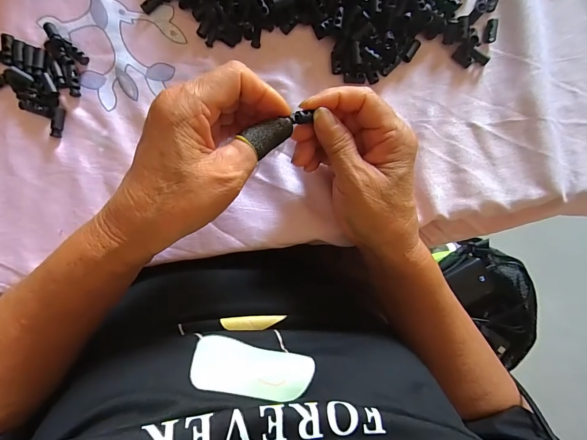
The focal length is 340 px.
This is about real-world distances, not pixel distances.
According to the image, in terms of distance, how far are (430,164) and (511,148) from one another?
0.075 meters

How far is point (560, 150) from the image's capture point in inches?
11.79

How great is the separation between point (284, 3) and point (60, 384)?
331 mm

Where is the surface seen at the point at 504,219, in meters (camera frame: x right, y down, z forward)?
(0.212, -0.001, 0.339)

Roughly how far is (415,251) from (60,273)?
235 millimetres

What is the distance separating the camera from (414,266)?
0.254 m

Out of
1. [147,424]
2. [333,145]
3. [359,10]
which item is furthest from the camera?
[359,10]

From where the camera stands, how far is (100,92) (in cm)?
28.9

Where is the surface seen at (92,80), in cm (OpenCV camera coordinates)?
(-17.2, -11.9, 28.8)

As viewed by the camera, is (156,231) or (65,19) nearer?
(156,231)

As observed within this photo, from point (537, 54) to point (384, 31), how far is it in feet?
0.448

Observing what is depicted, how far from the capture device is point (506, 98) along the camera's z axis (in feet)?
0.977

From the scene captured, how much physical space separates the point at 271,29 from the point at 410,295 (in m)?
0.257

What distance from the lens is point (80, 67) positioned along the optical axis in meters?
0.286

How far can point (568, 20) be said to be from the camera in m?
0.302

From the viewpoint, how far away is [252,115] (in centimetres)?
23.6

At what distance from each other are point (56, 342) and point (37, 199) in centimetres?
13.8

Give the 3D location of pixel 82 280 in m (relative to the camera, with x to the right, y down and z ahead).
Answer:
(-0.125, 0.036, 0.200)

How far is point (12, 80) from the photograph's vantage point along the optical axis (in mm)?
279

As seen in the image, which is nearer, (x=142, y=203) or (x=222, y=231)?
(x=142, y=203)

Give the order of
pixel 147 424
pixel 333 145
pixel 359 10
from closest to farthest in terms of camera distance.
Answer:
1. pixel 147 424
2. pixel 333 145
3. pixel 359 10

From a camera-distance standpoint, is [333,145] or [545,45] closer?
[333,145]

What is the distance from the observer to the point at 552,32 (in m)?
0.302
